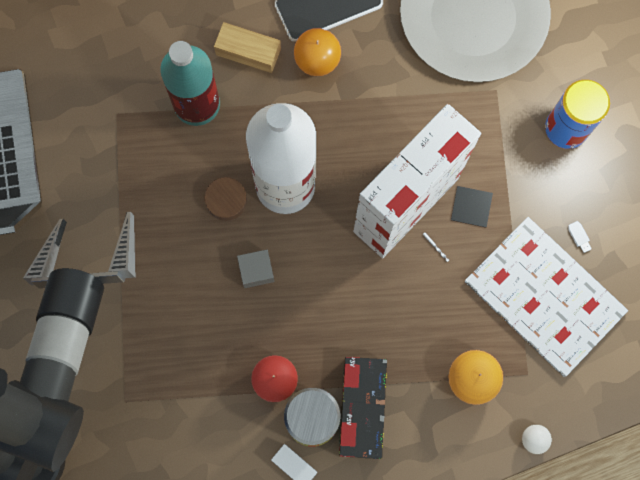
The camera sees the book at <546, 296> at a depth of 1.53 metres.
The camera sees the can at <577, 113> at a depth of 1.47 metres.
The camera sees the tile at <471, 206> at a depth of 1.56 metres.
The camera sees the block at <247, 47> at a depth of 1.58 metres.
